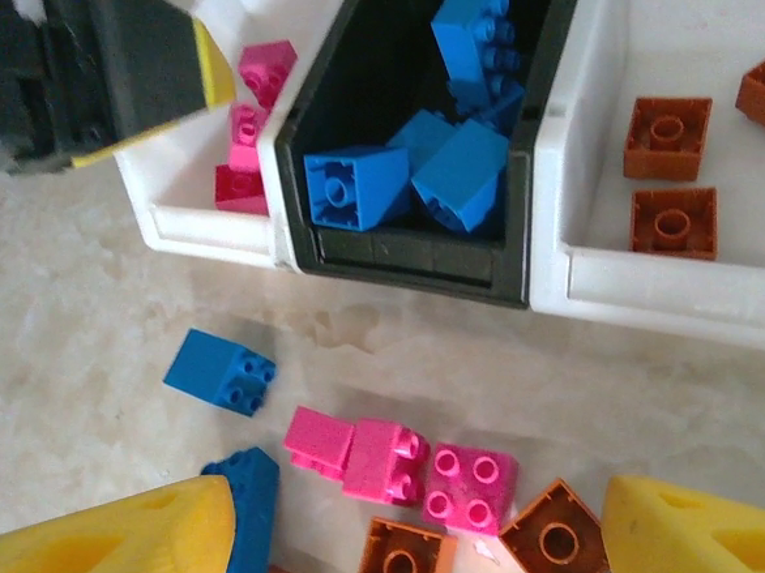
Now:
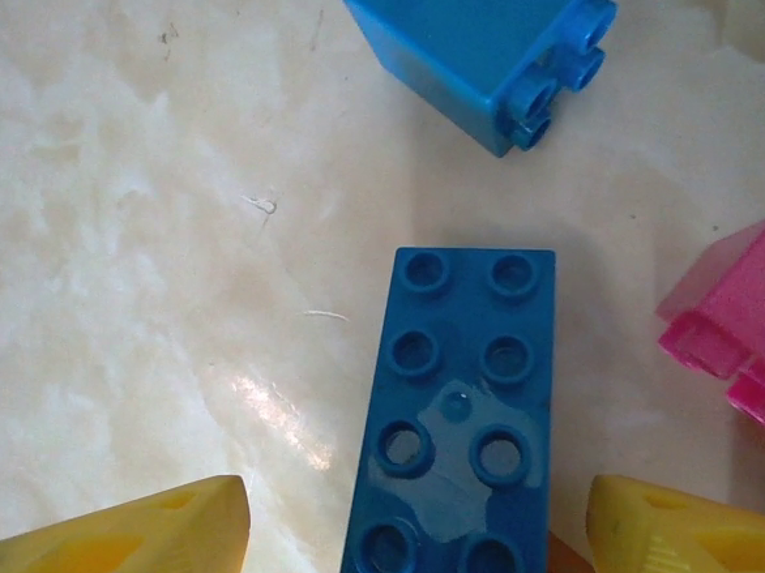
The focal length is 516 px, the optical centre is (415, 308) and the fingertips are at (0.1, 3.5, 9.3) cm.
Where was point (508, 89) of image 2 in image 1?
[220, 395]
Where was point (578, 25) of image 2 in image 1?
[239, 366]
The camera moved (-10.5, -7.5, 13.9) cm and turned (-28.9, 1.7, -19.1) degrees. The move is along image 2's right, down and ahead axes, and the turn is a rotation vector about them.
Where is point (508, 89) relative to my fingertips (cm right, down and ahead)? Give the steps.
In image 1: (220, 395)
Lens distortion: small
With the camera's turn undone = (220, 395) rotated by (28.9, -1.7, 19.1) degrees = (213, 51)
Parallax in x = 213 − 508 = -295 px
Pixels from centre = 213 − 415 = -202 px
Depth = (focal length × move right − pixels from centre × move ahead) ÷ parallax = (516 × (-10.5) − (-202) × 13.9) ÷ (-295) = (-5418 − (-2807.8)) ÷ (-295) = -2610.2 ÷ (-295) = 8.8 cm
Right of the camera = (x − centre x) × depth ÷ focal length = (508 − 415) × 8.8 ÷ 516 = 1.6 cm
Down from the camera = (y − centre y) × depth ÷ focal length = (89 − 308) × 8.8 ÷ 516 = -3.7 cm
From the fingertips = (right, down, depth) − fingertips = (1.6, -3.7, 8.8) − (0.1, 3.5, 9.3) = (1.5, -7.2, -0.5) cm
Between the fingers? no
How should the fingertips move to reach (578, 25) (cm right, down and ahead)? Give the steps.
In image 1: (239, 366)
Lens distortion: small
With the camera's turn undone = (239, 366) rotated by (28.9, -1.7, 19.1) degrees = (239, 24)
Parallax in x = 239 − 578 = -339 px
Pixels from centre = 239 − 415 = -176 px
Depth = (focal length × move right − pixels from centre × move ahead) ÷ parallax = (516 × (-10.5) − (-176) × 13.9) ÷ (-339) = (-5418 − (-2446.4)) ÷ (-339) = -2971.6 ÷ (-339) = 8.8 cm
Right of the camera = (x − centre x) × depth ÷ focal length = (578 − 415) × 8.8 ÷ 516 = 2.8 cm
Down from the camera = (y − centre y) × depth ÷ focal length = (25 − 308) × 8.8 ÷ 516 = -4.8 cm
From the fingertips = (right, down, depth) − fingertips = (2.8, -4.8, 8.8) − (0.1, 3.5, 9.3) = (2.7, -8.3, -0.5) cm
Between the fingers? no
